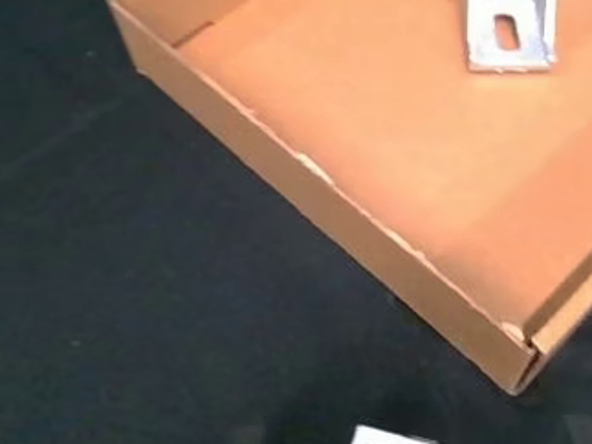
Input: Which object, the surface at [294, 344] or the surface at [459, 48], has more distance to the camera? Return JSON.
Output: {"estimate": "surface at [459, 48]"}
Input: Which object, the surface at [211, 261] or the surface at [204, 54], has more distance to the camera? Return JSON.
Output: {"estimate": "surface at [204, 54]"}
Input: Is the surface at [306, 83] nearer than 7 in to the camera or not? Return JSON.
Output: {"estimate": false}
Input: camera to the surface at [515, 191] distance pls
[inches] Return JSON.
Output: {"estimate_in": 10.3}
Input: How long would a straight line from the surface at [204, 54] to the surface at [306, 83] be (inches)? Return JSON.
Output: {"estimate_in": 1.8}
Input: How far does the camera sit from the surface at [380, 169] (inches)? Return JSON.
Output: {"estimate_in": 10.7}
